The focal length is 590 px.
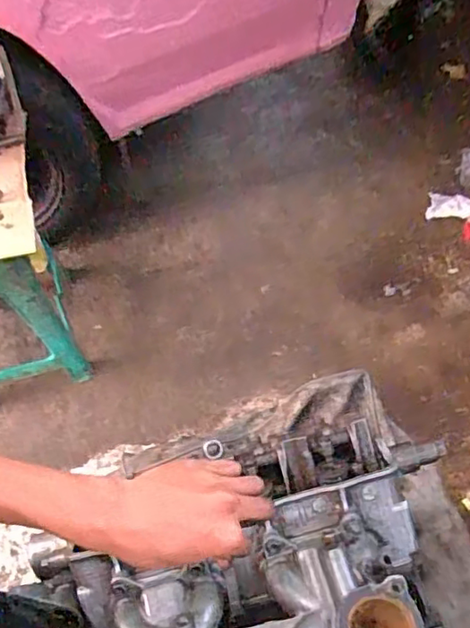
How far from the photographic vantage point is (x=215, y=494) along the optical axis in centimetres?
40.1

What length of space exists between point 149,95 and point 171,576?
1062mm

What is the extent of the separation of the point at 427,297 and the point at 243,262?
472 mm

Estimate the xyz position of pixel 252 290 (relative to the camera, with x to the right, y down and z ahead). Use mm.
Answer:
(39, -38, 1571)

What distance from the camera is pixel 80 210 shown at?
5.108 feet

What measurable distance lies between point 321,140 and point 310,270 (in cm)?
41.0

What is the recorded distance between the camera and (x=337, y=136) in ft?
6.02

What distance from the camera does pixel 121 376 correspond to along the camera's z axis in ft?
4.81

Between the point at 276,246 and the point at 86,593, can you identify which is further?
the point at 276,246

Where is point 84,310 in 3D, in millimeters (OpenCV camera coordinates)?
(-381, 7, 1505)

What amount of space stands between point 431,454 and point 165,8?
3.053 feet

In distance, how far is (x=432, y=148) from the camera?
1.79m

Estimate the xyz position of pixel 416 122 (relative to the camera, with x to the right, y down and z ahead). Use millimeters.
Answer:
(492, -486, 1839)

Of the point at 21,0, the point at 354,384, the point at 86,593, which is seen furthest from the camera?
the point at 21,0

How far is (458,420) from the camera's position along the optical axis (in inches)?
54.18

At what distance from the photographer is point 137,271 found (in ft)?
5.18

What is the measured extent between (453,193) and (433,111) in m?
0.27

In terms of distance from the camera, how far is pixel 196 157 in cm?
174.2

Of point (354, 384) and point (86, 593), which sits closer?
point (86, 593)

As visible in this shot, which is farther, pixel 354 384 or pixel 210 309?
pixel 210 309

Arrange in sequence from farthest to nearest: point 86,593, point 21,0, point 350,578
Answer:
point 21,0 > point 86,593 > point 350,578

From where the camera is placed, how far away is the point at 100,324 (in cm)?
149.9

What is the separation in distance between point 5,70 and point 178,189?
59.5cm
